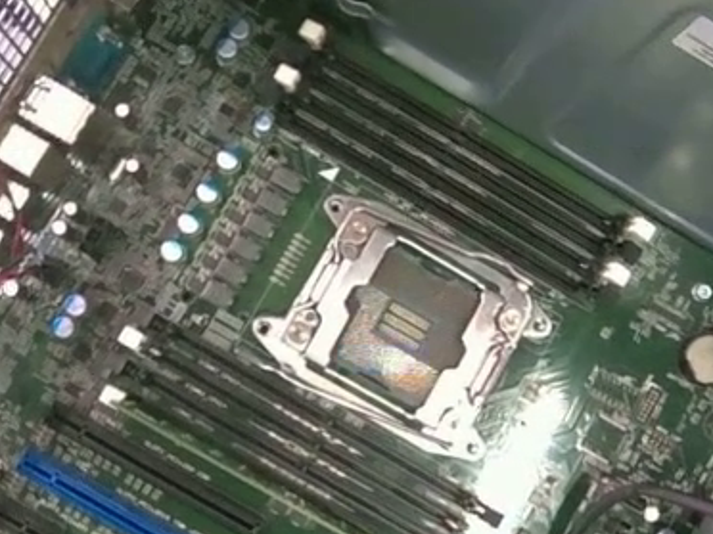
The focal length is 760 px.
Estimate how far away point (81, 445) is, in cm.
28.0
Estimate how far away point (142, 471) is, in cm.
27.9
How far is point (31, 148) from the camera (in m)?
0.27
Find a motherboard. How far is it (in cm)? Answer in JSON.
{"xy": [322, 324], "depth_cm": 29.1}
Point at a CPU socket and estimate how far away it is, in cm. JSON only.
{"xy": [403, 328], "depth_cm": 29.9}
